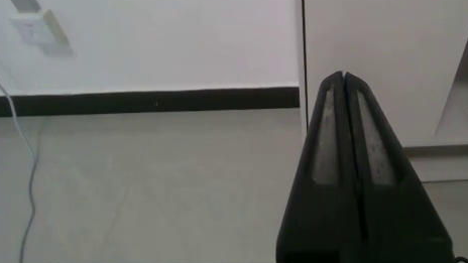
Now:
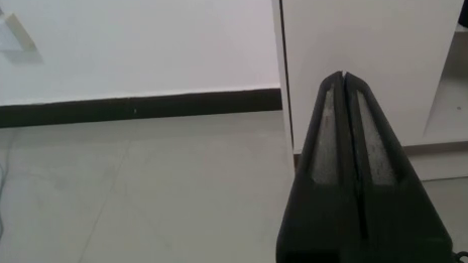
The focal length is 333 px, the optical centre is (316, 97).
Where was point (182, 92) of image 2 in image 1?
[201, 88]
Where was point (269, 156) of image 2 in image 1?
[284, 152]
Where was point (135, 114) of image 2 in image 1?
[157, 107]
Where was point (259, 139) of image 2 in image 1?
[274, 136]
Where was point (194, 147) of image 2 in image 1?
[211, 141]
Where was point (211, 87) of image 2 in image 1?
[229, 84]
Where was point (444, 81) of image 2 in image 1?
[457, 84]
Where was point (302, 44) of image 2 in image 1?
[321, 45]
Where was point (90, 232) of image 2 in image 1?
[113, 217]
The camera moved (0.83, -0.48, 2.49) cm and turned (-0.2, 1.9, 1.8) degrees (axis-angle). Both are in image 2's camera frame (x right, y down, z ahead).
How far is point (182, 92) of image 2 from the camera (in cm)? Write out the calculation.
Same point in image 1: (201, 88)
Lens distortion: small
Corrected for the turn = (201, 88) rotated by (0.2, -1.9, -1.8) degrees = (188, 91)
Parallax in x = 188 - 182 = 6 px, too small to triangulate
Depth by eye ≈ 86.4 cm
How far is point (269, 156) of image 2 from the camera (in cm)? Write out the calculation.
Same point in image 1: (284, 152)
Lens distortion: small
Corrected for the turn = (284, 152) rotated by (0.2, -1.9, -1.8) degrees = (275, 152)
Parallax in x = 275 - 269 = 6 px, too small to triangulate
Depth by eye ≈ 81.9 cm
